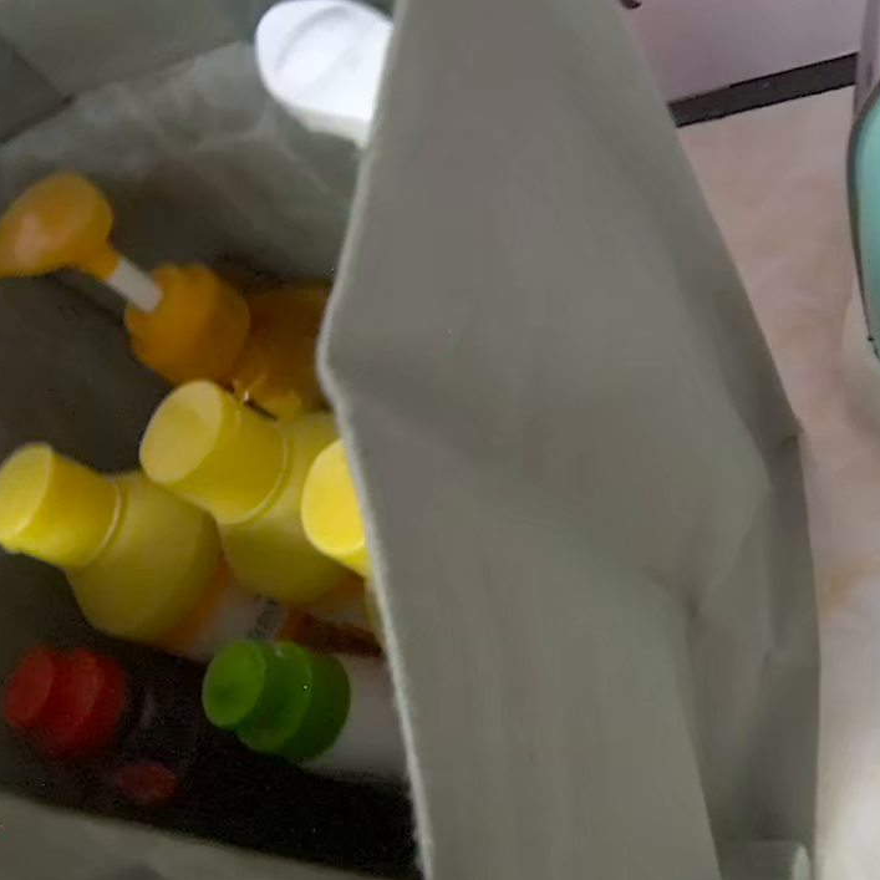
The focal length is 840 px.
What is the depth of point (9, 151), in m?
0.25
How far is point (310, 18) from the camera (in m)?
0.18
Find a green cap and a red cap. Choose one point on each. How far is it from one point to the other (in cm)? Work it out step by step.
Green cap: pixel (275, 695), depth ~ 23.6 cm
Red cap: pixel (64, 695), depth ~ 26.2 cm
Offset in the image plane ~ 7.4 cm
Depth offset = 26.2 - 23.6 = 2.6 cm
Total distance = sqrt(offset in the image plane**2 + depth offset**2) = sqrt(7.4**2 + 2.6**2) = 7.8 cm
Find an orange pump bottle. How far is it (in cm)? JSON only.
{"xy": [188, 315], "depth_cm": 25.7}
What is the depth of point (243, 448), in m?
0.22
